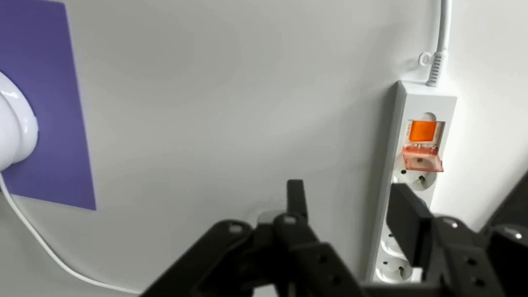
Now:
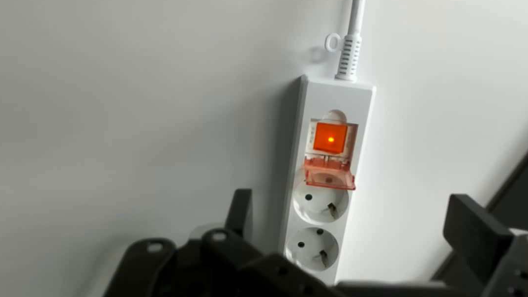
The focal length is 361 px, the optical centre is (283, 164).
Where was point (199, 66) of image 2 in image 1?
[319, 81]
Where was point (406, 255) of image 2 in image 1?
[488, 212]
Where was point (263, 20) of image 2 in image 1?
[367, 43]
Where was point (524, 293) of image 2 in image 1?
on the gripper
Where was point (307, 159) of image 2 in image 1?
[404, 147]
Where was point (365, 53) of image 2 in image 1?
[451, 59]
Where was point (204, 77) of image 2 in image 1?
[322, 89]
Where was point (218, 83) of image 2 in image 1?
[333, 92]
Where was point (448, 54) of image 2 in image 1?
[526, 53]
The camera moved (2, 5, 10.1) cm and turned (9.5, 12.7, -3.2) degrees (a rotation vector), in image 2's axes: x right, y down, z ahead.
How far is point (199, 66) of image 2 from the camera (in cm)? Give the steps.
Same point in image 1: (319, 81)
Lens distortion: small
With the camera's turn undone = (319, 81) rotated by (-9.5, -12.7, 3.2) degrees = (241, 142)
Parallax in y = 142 - 66 = 76 px
Pixels from centre = 142 - 164 = -22 px
Depth = (focal length * move down - pixels from centre * move ahead) / parallax = (361 * 5 - (-22) * 10.1) / 76 = (1805 - (-222.2)) / 76 = 2027.2 / 76 = 26.7 cm
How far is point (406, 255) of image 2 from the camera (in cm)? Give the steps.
Same point in image 1: (488, 212)
Lens distortion: small
With the camera's turn undone = (488, 212) rotated by (-9.5, -12.7, 3.2) degrees = (394, 276)
Parallax in y = 276 - 255 = 21 px
Pixels from centre = 276 - 164 = 112 px
Depth = (focal length * move down - pixels from centre * move ahead) / parallax = (361 * 5 - 112 * 10.1) / 21 = (1805 - 1131.2) / 21 = 673.8 / 21 = 32.1 cm
